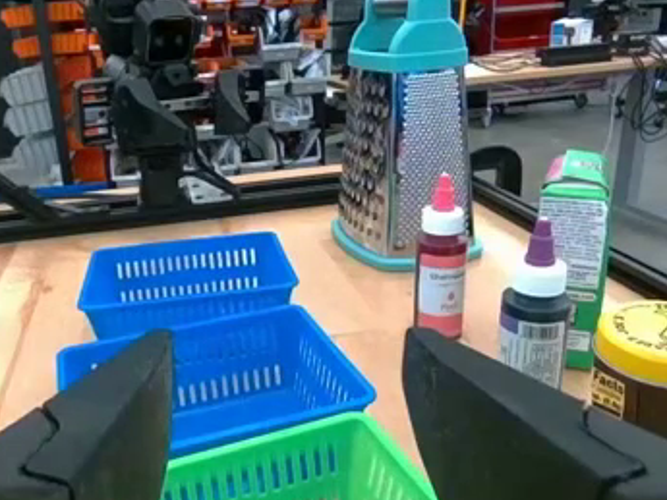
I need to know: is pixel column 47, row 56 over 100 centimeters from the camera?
yes
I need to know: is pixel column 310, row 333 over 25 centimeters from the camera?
yes
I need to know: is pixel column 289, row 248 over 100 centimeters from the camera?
no
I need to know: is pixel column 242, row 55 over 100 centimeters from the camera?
yes
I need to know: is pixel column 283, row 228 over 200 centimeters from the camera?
no
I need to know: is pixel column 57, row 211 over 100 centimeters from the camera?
no
